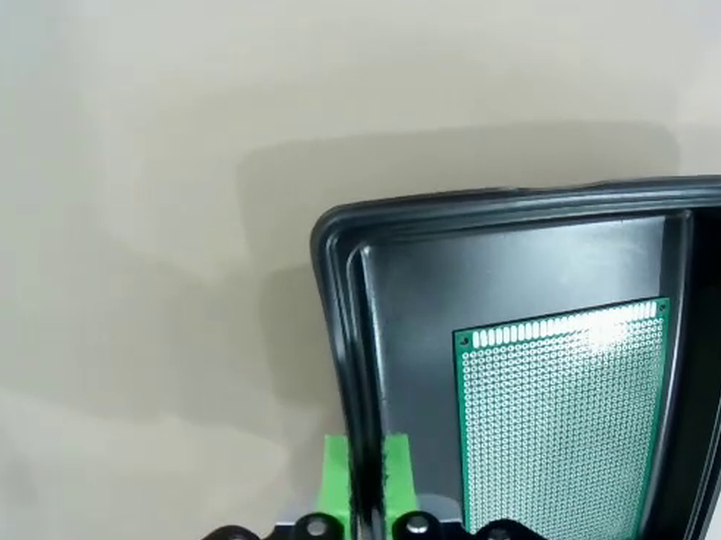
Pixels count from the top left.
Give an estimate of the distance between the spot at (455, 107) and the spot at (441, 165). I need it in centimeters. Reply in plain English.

Taking depth into account, the spot at (455, 107) and the spot at (441, 165) are 1.7 centimeters apart.

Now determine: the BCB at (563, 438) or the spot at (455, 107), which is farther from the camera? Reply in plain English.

Of the BCB at (563, 438) and the spot at (455, 107), the one sitting further away is the BCB at (563, 438).

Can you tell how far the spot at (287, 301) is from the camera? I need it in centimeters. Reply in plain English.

By my estimate, the spot at (287, 301) is 15.6 centimeters from the camera.

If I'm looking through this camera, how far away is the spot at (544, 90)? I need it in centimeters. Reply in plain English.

The range from the camera to the spot at (544, 90) is 14.5 centimeters.

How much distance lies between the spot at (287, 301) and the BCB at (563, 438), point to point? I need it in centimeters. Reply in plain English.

A straight line from the spot at (287, 301) to the BCB at (563, 438) would be 11.0 centimeters long.

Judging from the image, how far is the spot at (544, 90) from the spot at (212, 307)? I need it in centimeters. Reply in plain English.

A string stretched from the spot at (544, 90) to the spot at (212, 307) would measure 11.9 centimeters.

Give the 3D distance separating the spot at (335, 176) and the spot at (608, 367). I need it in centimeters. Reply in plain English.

As the crow flies, the spot at (335, 176) to the spot at (608, 367) is 11.4 centimeters.

